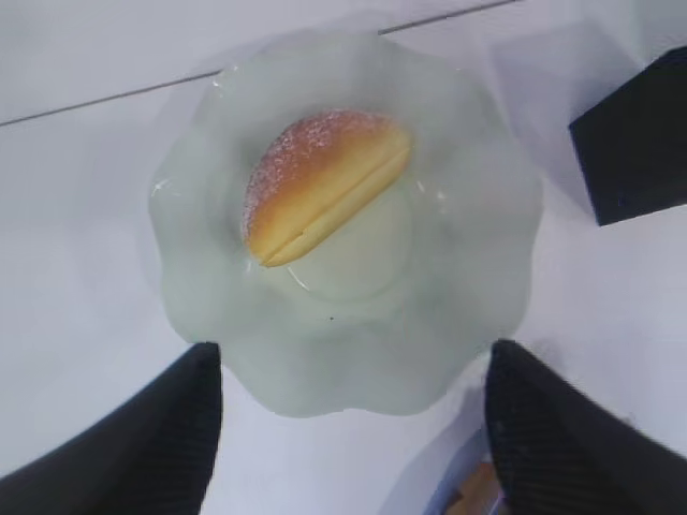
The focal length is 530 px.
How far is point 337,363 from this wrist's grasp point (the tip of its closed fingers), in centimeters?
20.0

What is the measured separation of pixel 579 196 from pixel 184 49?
0.931 feet

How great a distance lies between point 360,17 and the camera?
36.5 centimetres

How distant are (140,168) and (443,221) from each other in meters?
0.204

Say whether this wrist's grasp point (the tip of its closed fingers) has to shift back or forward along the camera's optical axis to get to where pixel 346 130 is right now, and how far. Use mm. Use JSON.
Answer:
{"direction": "forward", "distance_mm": 175}

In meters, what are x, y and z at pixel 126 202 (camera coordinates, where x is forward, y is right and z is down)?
(0.351, -0.144, -0.025)

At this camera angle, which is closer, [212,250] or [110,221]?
[212,250]

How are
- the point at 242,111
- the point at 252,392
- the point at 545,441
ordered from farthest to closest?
the point at 242,111 → the point at 252,392 → the point at 545,441

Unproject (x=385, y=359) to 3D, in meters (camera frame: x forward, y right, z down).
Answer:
(0.316, 0.025, 0.072)

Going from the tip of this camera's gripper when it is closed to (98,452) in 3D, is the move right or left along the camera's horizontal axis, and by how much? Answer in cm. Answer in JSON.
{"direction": "left", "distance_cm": 3.7}

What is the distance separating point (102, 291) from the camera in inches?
13.60

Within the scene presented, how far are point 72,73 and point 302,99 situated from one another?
0.164m

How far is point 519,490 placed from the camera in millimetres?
101

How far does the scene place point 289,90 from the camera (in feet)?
1.042

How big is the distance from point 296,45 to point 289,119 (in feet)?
0.144

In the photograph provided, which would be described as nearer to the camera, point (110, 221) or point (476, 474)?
point (476, 474)

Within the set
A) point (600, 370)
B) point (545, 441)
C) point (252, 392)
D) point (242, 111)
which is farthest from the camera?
point (600, 370)

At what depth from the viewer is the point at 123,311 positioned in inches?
13.55

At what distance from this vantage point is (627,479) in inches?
2.67

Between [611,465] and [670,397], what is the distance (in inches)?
12.94

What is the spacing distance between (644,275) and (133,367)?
1.106 feet

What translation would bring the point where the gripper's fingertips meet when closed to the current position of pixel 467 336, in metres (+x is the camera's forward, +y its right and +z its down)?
(0.181, 0.068, 0.023)

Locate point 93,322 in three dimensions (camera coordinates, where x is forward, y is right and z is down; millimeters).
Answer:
(343, -162, 53)

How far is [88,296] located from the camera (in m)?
0.345

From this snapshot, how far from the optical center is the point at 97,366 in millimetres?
341

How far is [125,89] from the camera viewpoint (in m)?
0.358

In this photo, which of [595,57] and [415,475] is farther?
[595,57]
